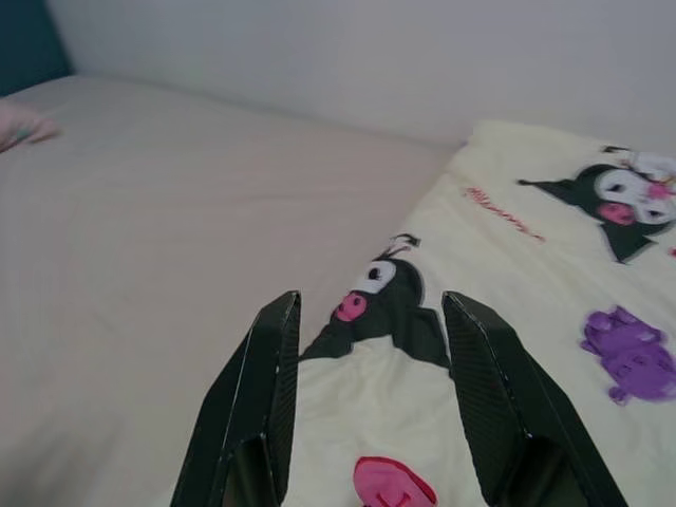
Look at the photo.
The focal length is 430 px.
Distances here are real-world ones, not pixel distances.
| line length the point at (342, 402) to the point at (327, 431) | 0.032 meters |
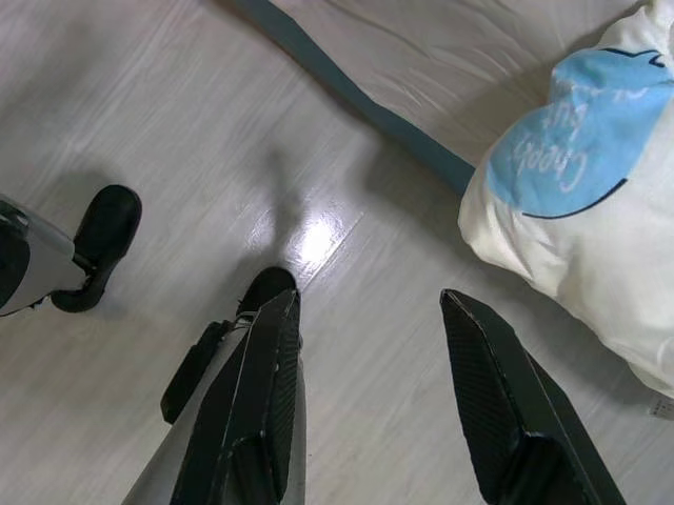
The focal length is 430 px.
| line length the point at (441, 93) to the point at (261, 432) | 0.357 meters |
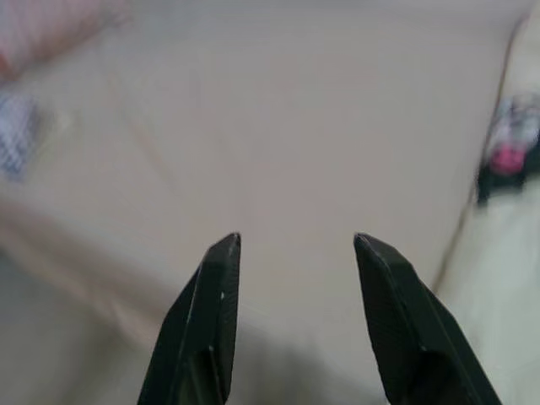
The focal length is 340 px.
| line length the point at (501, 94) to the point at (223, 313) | 0.643 meters |
